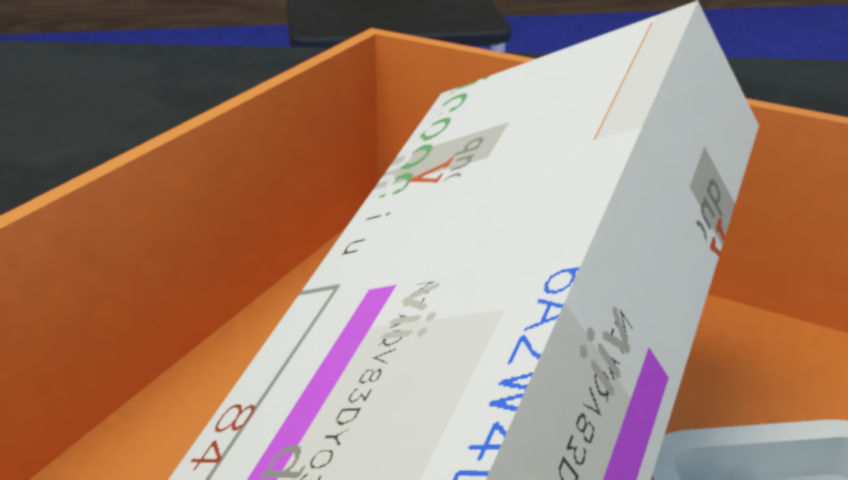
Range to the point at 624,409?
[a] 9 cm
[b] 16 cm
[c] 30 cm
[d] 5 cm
b

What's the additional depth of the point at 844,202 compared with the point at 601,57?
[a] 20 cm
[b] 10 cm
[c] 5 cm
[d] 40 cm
c

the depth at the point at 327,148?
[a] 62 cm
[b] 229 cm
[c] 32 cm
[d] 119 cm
c

